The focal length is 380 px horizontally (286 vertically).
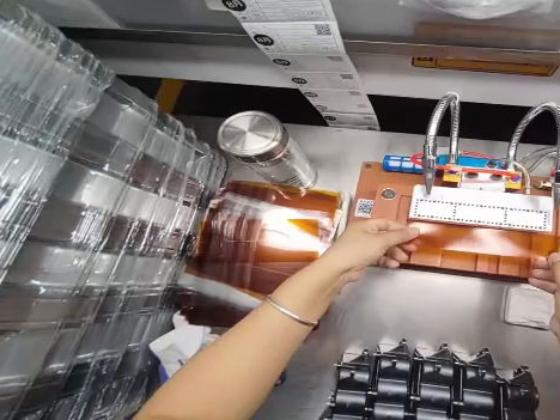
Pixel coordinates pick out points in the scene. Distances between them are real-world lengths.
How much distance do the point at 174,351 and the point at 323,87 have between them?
48.9 centimetres

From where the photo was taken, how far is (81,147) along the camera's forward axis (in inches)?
15.11

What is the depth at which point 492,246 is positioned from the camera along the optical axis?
0.361 metres

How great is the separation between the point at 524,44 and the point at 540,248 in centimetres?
29.4

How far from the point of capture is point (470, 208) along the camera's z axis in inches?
16.23

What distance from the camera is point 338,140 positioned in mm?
617

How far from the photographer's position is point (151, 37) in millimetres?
474

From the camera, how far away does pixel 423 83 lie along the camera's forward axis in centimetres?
42.7

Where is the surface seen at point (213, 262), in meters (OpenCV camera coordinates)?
(-0.089, 0.100, 0.587)

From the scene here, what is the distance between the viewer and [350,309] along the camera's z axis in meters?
0.662

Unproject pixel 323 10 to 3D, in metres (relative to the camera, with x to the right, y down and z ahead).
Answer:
(0.038, -0.224, 0.313)

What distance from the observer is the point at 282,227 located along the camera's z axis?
596mm

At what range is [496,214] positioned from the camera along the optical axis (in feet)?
1.319

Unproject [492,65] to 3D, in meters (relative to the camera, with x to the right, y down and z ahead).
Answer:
(0.213, -0.194, 0.339)
